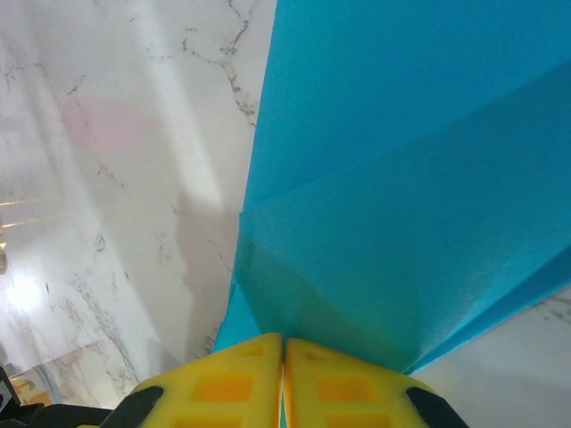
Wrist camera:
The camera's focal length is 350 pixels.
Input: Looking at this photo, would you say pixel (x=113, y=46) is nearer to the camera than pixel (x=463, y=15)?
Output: no
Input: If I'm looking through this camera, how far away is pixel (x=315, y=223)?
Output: 7.7 cm
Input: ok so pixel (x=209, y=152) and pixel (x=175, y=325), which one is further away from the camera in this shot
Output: pixel (x=175, y=325)
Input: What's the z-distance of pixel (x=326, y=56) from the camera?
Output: 6.8 cm
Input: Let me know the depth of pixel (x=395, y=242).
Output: 6.5 cm
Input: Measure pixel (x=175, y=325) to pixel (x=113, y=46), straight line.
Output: 10.6 cm
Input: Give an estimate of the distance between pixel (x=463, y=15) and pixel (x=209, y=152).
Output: 7.0 cm
